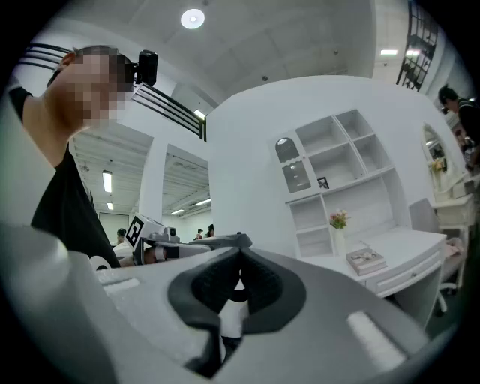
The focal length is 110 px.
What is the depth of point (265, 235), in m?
1.22
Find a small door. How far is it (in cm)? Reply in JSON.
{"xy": [293, 169], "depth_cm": 91.0}
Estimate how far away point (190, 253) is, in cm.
15.4
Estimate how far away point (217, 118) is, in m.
2.12
